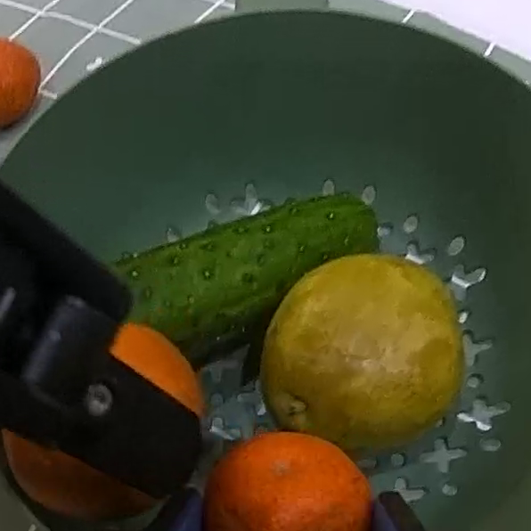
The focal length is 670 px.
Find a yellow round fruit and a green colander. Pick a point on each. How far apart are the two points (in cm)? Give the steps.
Yellow round fruit: pixel (361, 361), depth ≈ 18.0 cm
Green colander: pixel (281, 99), depth ≈ 23.7 cm
Offset across the image ≈ 9.8 cm
Depth offset = 23.7 - 18.0 = 5.7 cm
Straight-line distance = √(offset across the image² + depth offset²) = √(9.8² + 5.7²) = 11.3 cm
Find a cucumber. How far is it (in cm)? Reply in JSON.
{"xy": [212, 289], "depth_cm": 19.6}
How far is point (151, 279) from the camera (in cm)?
18.8
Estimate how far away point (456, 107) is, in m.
0.217
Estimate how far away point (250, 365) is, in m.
0.240
